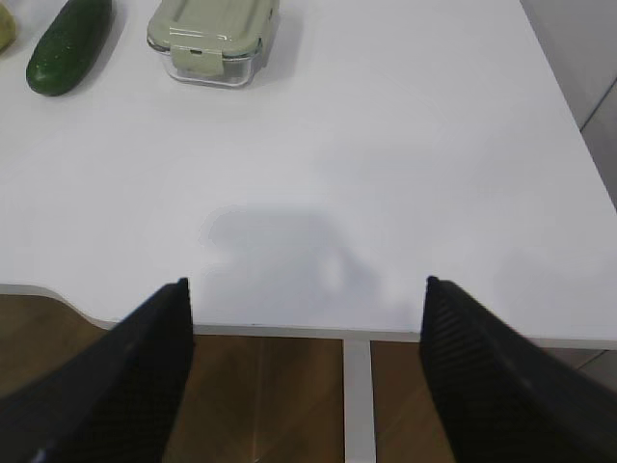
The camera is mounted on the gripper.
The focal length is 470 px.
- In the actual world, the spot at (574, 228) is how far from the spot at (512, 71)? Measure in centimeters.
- roughly 19.8 centimetres
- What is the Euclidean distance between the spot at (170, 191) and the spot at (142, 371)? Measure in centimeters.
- roughly 31.5 centimetres
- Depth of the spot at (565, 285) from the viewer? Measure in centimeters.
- roughly 36.7 centimetres
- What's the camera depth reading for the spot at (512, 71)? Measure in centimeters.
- roughly 51.1 centimetres
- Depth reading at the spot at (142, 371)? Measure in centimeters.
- roughly 8.8 centimetres
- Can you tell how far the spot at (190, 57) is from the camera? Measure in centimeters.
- roughly 41.7 centimetres
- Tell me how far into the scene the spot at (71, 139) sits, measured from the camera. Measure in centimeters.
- roughly 40.5 centimetres
